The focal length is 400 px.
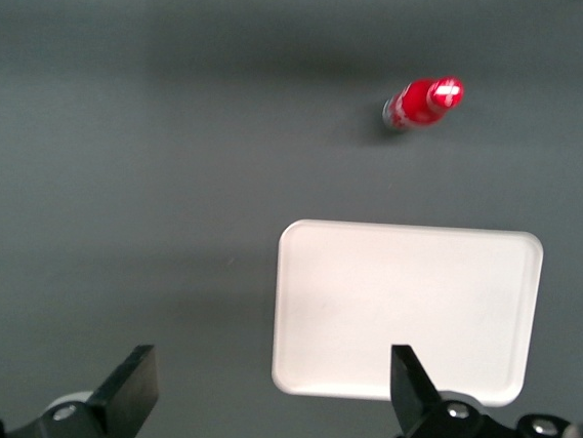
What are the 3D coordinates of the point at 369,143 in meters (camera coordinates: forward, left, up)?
(0.550, -0.109, 0.106)

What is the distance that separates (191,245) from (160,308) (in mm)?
108

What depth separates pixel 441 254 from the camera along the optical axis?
571 millimetres

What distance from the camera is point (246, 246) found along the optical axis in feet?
1.88

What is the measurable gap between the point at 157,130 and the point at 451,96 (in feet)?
1.26

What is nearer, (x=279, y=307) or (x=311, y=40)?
(x=311, y=40)

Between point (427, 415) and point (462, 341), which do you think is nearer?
point (427, 415)

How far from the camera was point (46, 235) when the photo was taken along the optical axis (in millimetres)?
574

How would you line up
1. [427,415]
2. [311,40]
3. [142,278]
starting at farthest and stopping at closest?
[142,278]
[311,40]
[427,415]

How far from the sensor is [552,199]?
55.9 cm

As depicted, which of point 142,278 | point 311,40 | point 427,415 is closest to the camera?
point 427,415

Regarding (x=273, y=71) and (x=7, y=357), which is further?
(x=7, y=357)

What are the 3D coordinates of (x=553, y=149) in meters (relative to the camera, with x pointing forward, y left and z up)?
(0.548, -0.370, 0.098)

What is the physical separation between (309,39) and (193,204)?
11.00 inches

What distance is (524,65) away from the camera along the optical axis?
532 mm

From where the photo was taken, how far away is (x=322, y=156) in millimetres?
553

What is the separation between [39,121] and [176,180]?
207 millimetres

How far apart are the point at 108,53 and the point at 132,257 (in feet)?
0.94

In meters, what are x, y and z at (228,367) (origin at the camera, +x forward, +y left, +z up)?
(0.602, 0.095, -0.226)

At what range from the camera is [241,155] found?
554 millimetres

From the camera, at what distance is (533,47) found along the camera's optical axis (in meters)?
0.53

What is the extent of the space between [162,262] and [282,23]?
375 millimetres

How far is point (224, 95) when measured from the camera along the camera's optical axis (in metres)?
0.54
